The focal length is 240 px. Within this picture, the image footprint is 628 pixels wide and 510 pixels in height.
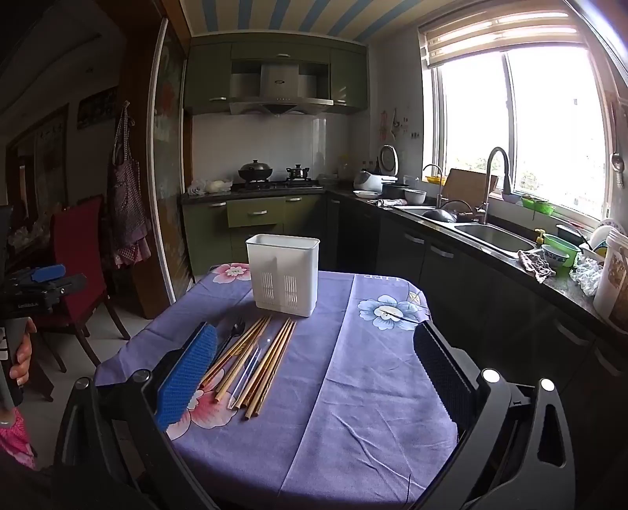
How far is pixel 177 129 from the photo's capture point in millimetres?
1655

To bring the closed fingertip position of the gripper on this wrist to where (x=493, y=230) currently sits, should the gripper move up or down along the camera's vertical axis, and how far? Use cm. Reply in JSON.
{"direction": "up", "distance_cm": 18.3}

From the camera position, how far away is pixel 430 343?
0.089 meters

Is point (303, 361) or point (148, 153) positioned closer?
point (303, 361)

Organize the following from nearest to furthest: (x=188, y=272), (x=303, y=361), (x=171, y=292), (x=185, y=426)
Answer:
(x=185, y=426)
(x=303, y=361)
(x=171, y=292)
(x=188, y=272)

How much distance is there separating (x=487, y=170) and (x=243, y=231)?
188.6 centimetres

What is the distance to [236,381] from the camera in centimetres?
34.5

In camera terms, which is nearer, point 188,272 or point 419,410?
point 419,410

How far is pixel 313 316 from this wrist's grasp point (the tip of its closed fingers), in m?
0.405

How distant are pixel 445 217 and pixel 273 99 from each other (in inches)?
67.30

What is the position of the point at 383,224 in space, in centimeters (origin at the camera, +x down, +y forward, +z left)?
(-19.5, 132.6, -40.5)

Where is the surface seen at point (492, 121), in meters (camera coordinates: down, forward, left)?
(-0.896, 1.049, -1.175)

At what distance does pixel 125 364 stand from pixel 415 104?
2.252 meters

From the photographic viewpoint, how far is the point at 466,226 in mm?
1013

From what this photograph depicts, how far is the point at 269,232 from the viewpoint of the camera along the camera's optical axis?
2128 millimetres

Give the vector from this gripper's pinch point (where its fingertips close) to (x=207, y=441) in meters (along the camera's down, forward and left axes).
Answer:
(0.210, 0.105, 0.142)

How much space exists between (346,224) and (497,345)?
1.375m

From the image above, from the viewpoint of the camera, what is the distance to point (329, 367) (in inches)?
14.92

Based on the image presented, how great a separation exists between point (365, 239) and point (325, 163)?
141.3 cm

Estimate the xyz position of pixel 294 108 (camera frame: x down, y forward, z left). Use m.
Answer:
(-1.490, 2.062, 0.168)

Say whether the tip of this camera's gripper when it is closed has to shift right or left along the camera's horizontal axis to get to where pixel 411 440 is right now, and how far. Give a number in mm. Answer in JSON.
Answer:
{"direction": "right", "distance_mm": 134}

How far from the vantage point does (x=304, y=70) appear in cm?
197.1

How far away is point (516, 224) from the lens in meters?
0.953

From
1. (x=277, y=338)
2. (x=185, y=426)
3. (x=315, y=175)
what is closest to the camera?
(x=185, y=426)

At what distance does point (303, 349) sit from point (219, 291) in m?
0.312

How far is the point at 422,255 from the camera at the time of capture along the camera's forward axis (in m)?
1.022

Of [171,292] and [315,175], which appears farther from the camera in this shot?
[315,175]
